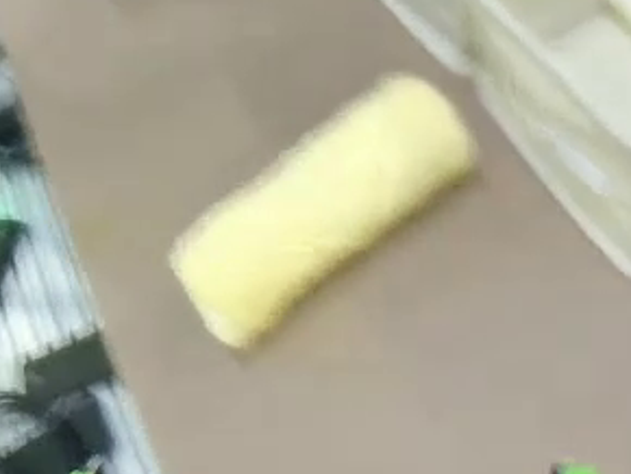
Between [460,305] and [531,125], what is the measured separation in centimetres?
13.2

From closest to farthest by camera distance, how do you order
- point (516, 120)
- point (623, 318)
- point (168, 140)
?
1. point (623, 318)
2. point (516, 120)
3. point (168, 140)

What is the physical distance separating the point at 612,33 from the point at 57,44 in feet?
1.811

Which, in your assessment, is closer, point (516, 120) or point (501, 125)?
point (516, 120)

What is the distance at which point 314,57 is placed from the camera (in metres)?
0.675

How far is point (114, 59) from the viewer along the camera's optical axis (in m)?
0.755

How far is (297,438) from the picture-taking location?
1.736ft

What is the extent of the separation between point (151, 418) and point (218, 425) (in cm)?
5.5

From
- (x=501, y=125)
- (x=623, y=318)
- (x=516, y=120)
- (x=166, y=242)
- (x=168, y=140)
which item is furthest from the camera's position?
(x=168, y=140)

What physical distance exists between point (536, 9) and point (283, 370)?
32.9 centimetres

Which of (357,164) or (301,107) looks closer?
(357,164)

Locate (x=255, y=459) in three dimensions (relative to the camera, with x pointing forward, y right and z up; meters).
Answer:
(0.530, -0.041, -0.154)

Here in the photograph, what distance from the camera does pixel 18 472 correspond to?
0.730m

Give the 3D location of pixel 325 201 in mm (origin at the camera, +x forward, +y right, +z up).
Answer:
(528, 7, 24)

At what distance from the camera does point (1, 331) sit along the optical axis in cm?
83.3

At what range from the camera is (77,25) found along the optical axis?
80.2 cm

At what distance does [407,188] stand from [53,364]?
1.443 feet

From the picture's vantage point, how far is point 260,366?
561 millimetres

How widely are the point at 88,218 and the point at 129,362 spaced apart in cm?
14.7

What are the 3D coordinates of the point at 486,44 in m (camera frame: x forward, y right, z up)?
(0.515, 0.115, 0.130)

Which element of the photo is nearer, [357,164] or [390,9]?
[357,164]

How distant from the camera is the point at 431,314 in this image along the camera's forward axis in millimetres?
539

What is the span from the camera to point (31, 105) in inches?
30.12
